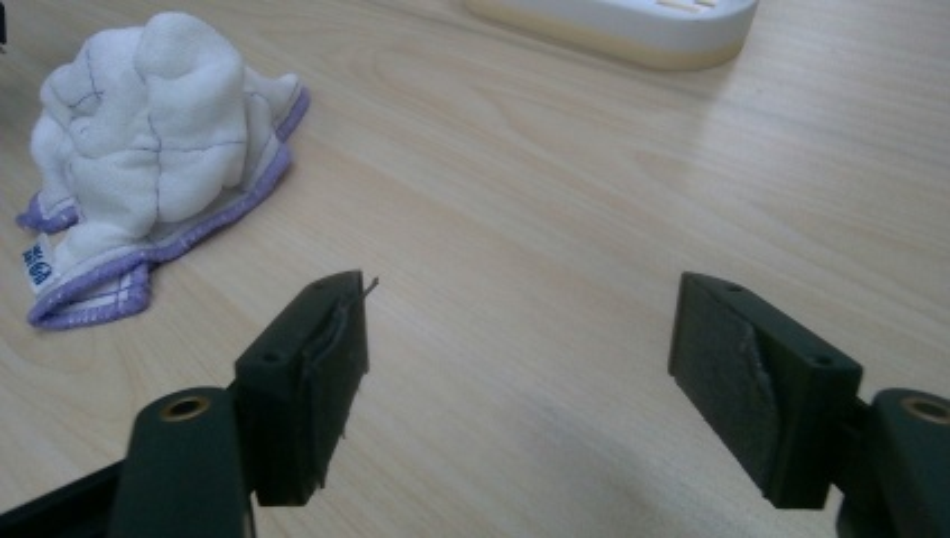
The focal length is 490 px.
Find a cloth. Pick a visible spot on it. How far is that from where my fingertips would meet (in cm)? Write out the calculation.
Where the fingertips would meet: at (512, 297), depth: about 11.2 cm
Cloth: at (151, 146), depth: about 18.1 cm
Ahead = object depth - fingertip depth = 18.1 - 11.2 = 6.9 cm
Right of the fingertips: about -13.0 cm
Down from the fingertips: about -5.2 cm
Distance = sqrt(ahead^2 + right^2 + down^2) = sqrt(6.9^2 + (-13.0)^2 + (-5.2)^2) = 15.6 cm
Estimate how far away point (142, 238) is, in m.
0.19
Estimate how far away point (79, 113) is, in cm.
19.1
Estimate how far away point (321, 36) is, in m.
0.29
